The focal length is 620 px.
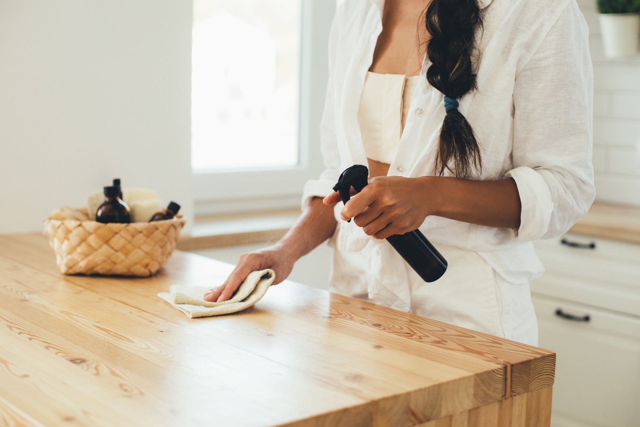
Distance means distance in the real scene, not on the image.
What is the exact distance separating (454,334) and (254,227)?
1103 mm

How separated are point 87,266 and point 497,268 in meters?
0.74

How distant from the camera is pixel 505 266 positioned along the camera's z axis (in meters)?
1.02

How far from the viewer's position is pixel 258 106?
2209mm

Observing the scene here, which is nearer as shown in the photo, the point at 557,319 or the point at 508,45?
the point at 508,45

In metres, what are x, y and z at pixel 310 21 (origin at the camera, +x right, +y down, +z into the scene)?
(-0.04, -0.69, 2.23)

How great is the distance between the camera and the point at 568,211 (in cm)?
95

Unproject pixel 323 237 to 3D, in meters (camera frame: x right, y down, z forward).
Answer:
(0.01, 0.05, 1.21)

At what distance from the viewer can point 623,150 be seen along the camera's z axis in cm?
245

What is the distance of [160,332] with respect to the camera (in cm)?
86

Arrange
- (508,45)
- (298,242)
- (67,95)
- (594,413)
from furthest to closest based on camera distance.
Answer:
(594,413) → (67,95) → (298,242) → (508,45)

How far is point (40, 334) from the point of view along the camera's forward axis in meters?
0.83

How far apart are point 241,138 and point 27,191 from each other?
81 cm

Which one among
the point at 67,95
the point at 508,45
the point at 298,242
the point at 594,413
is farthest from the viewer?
the point at 594,413

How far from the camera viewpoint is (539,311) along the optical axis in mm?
2064

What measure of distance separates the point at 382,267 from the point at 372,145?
230 mm

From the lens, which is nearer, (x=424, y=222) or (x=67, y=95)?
(x=424, y=222)

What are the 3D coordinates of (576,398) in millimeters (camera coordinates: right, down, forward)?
(817, 589, 1986)

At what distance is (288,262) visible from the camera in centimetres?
110

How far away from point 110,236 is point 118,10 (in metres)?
0.72

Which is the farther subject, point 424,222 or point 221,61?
point 221,61

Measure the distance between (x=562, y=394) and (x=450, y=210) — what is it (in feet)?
4.56

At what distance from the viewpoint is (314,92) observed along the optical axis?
229cm
